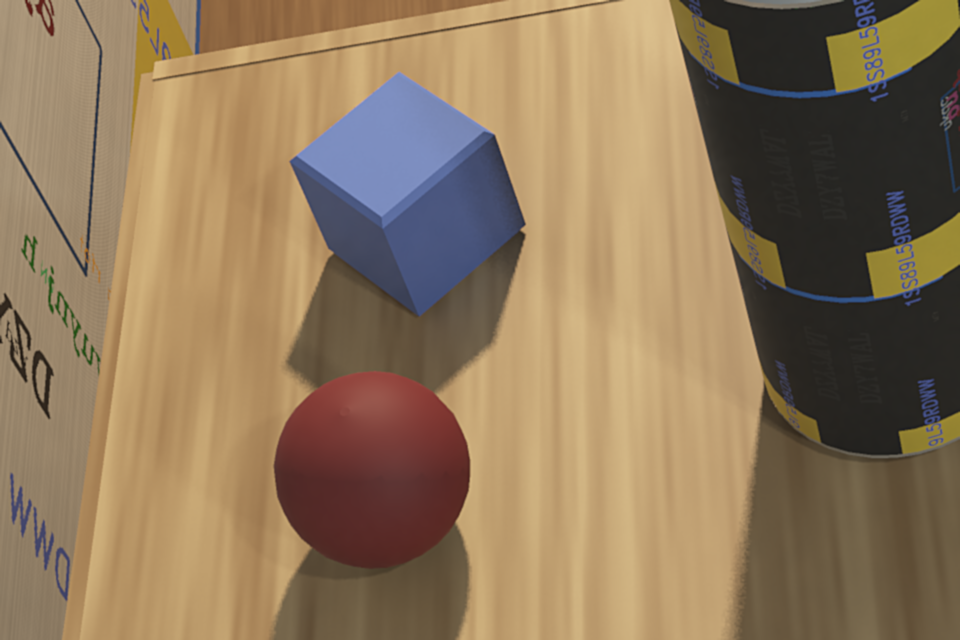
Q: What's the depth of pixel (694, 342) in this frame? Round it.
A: 51 centimetres
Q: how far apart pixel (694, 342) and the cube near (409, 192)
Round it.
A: 7 centimetres
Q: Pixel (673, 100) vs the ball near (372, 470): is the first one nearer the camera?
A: No
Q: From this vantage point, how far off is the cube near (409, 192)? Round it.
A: 51 centimetres
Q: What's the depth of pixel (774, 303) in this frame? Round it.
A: 45 centimetres
